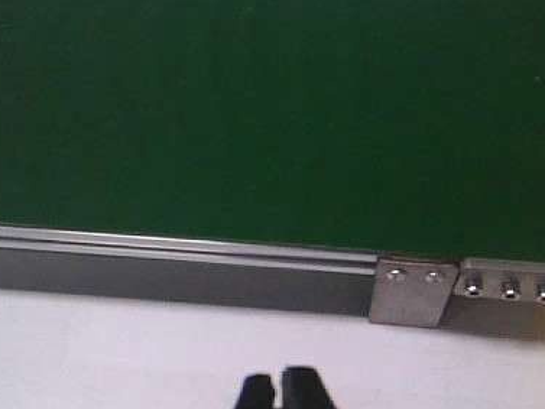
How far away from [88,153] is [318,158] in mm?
103

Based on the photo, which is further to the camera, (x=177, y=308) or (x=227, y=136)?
(x=177, y=308)

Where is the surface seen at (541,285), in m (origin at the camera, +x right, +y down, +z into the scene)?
(0.108, 0.033, 0.286)

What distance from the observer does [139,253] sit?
1.003 feet

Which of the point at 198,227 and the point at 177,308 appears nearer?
the point at 198,227

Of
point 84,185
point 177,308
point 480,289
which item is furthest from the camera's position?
point 177,308

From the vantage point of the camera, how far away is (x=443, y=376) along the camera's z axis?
332mm

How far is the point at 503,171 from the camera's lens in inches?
12.02

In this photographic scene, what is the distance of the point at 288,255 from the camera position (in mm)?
295

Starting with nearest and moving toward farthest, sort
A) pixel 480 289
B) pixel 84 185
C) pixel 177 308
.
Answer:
pixel 480 289
pixel 84 185
pixel 177 308

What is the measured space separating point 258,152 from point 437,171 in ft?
0.26

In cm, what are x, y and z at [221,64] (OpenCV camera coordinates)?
(-2.4, -6.7, 34.3)

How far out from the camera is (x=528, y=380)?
328 millimetres

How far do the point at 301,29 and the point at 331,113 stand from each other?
0.170 ft

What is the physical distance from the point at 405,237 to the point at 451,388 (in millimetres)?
85

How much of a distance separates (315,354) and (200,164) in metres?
0.11

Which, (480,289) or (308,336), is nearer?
(480,289)

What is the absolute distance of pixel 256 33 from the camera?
35.1 cm

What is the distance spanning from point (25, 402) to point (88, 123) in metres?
0.14

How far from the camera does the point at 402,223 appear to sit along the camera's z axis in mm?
295

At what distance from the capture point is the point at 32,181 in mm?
315

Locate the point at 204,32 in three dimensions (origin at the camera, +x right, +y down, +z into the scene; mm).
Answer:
(-33, -84, 353)

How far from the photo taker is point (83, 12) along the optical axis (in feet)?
1.19
